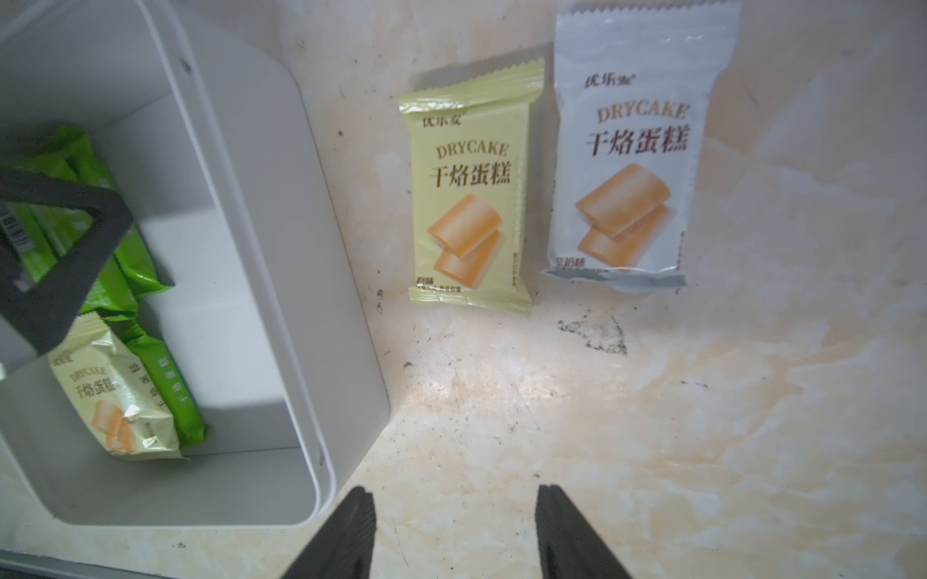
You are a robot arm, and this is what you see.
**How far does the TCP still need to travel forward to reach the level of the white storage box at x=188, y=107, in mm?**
About 39 mm.

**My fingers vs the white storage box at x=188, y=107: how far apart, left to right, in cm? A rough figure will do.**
For the white storage box at x=188, y=107: 7 cm to the left.

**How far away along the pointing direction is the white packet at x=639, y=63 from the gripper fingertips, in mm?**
64 mm in the pointing direction.

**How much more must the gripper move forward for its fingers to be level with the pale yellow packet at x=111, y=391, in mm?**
Around 68 mm forward.

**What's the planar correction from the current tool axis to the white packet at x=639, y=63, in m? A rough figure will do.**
The alignment correction needed for the white packet at x=639, y=63 in the gripper's own frame is 0.06 m to the right and 0.11 m up.

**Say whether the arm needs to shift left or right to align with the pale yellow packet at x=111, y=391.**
Left, judging by the image.

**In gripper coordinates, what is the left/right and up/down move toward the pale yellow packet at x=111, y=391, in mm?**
To line the gripper up with the pale yellow packet at x=111, y=391 in its own frame, it should move 182 mm to the left and 26 mm down.

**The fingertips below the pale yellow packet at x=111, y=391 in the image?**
Yes.

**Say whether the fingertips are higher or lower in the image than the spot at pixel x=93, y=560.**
In the image, the fingertips appear higher than the spot at pixel x=93, y=560.

